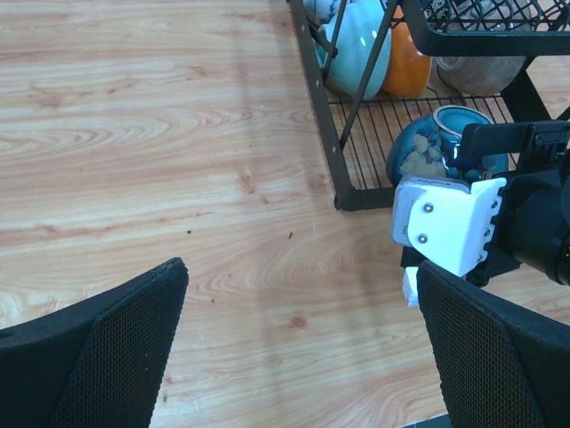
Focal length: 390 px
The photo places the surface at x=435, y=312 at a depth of 12.9 cm.
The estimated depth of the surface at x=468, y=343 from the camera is 10.2 cm.
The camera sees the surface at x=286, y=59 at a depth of 54.9 cm.
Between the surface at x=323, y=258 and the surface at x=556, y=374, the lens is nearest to the surface at x=556, y=374.
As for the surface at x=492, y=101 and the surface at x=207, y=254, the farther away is the surface at x=492, y=101.
